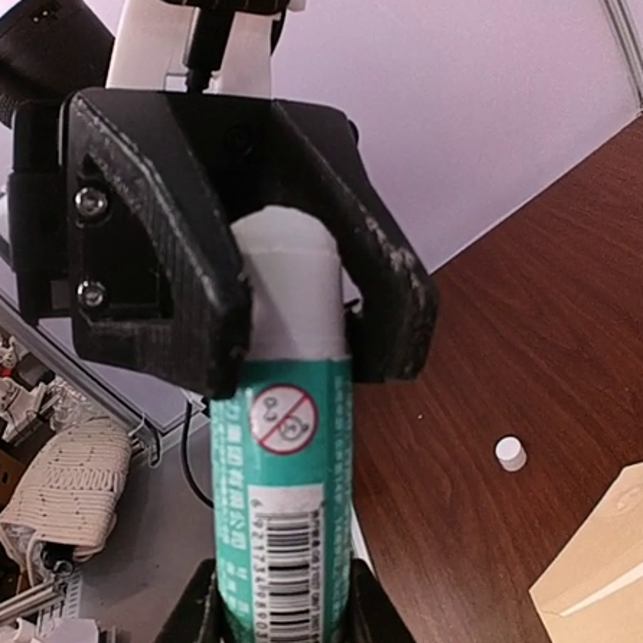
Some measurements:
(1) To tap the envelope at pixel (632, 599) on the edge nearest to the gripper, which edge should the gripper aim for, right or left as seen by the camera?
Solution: left
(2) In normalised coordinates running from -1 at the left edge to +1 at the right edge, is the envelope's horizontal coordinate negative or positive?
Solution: positive
